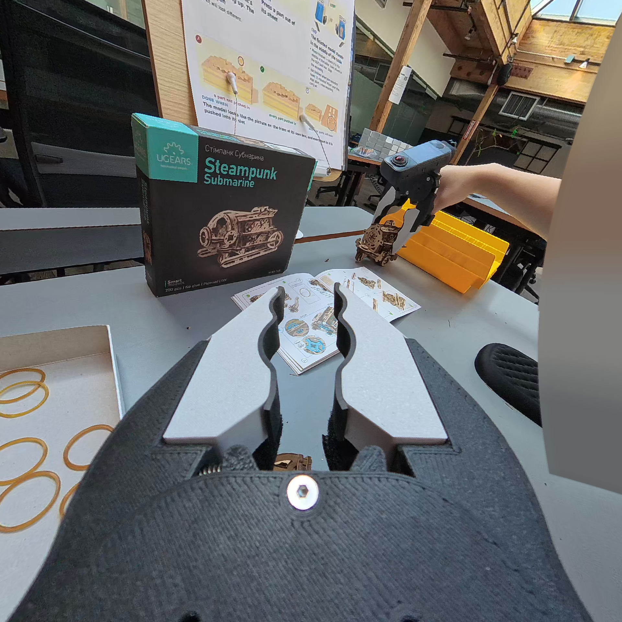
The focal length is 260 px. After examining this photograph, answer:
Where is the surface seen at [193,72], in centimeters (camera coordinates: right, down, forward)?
(-13.3, -27.1, 29.6)

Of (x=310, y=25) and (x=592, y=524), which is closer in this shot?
(x=592, y=524)

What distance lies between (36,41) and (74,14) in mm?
129

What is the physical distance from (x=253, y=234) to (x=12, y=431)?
10.57 inches

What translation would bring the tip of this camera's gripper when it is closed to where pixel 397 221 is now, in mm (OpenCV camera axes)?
(208, -200, 470)

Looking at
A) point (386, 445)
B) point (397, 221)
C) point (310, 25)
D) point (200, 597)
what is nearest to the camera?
point (200, 597)

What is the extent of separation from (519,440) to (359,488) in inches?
13.78

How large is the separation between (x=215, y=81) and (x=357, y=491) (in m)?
0.427

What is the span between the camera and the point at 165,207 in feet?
0.802

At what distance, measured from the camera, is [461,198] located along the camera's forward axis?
0.463m

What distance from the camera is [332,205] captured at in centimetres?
374.8

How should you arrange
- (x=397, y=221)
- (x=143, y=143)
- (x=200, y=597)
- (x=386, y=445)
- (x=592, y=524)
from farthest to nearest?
(x=397, y=221)
(x=592, y=524)
(x=143, y=143)
(x=386, y=445)
(x=200, y=597)

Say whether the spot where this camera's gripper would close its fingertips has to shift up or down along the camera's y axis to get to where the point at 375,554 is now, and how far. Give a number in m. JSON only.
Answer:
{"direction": "down", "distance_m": 0.054}

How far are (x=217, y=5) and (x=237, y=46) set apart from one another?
0.118 ft

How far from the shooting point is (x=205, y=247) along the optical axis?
0.980 ft

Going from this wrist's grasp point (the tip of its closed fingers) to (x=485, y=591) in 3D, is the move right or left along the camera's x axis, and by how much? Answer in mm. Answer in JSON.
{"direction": "right", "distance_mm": 27}

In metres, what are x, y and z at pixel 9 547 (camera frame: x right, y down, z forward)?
(-0.154, 0.121, 0.134)

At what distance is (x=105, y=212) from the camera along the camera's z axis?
0.409 m

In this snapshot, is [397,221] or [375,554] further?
[397,221]

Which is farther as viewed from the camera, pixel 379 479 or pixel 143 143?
pixel 143 143

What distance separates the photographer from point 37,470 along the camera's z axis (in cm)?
15.9

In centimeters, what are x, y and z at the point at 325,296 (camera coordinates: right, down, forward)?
(2.1, -2.0, 37.7)

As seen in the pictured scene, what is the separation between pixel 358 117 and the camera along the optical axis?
4915mm

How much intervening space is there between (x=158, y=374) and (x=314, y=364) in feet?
0.493

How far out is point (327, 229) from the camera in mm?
652

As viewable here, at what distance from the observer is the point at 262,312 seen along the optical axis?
0.109m

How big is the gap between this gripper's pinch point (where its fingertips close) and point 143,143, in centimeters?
19.0
